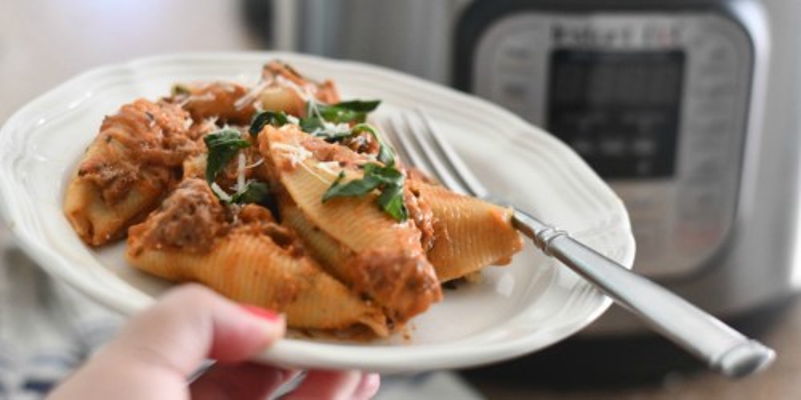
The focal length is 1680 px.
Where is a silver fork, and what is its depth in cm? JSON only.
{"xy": [590, 261], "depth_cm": 59.4}
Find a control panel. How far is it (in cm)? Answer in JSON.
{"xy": [638, 114], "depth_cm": 86.2}
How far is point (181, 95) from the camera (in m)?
0.696
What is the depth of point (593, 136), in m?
0.863
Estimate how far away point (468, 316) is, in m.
0.610
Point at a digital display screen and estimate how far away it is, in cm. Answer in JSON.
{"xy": [617, 109], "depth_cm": 85.8}
